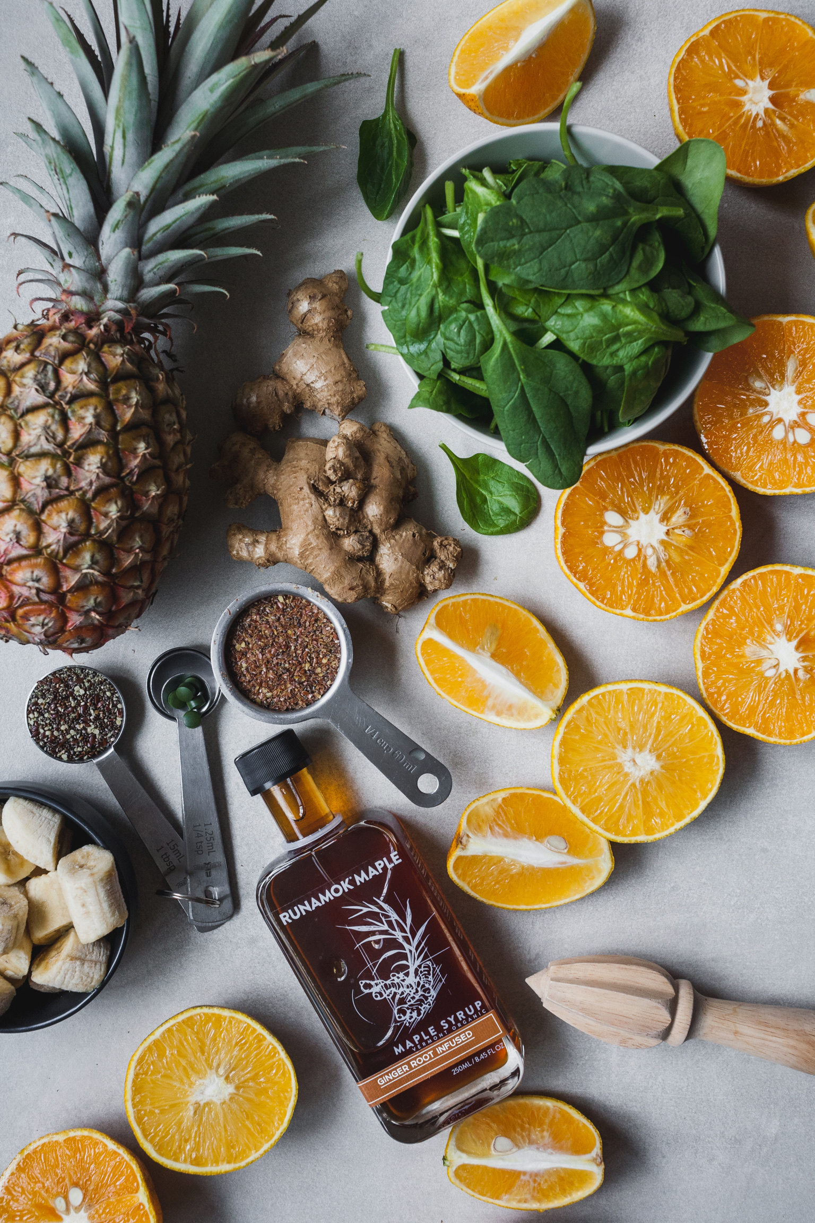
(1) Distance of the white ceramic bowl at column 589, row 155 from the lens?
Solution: 0.36m
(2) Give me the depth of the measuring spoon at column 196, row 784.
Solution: 0.41m
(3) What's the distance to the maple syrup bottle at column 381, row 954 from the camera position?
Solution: 0.39m
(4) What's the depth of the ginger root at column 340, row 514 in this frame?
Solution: 0.38m
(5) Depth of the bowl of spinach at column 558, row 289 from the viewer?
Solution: 0.31m
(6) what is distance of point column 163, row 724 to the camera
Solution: 0.42m
